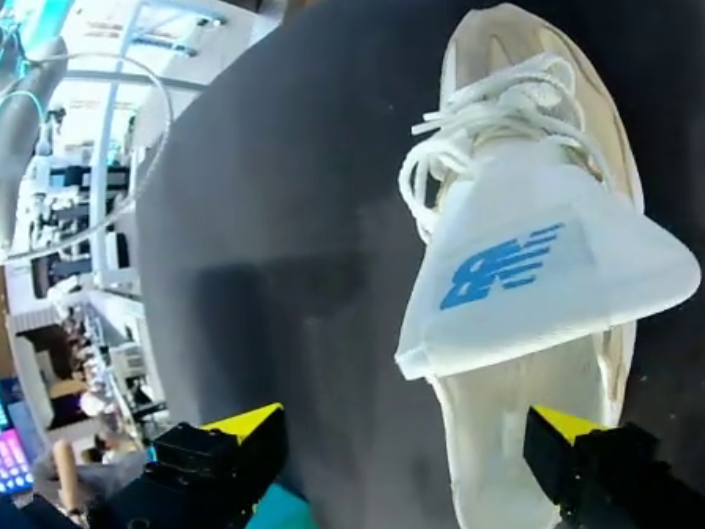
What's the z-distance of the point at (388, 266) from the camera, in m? Maybe 0.259 m.
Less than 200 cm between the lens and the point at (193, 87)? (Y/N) Y
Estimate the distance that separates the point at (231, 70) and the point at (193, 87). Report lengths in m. The distance is about 1.140 m.
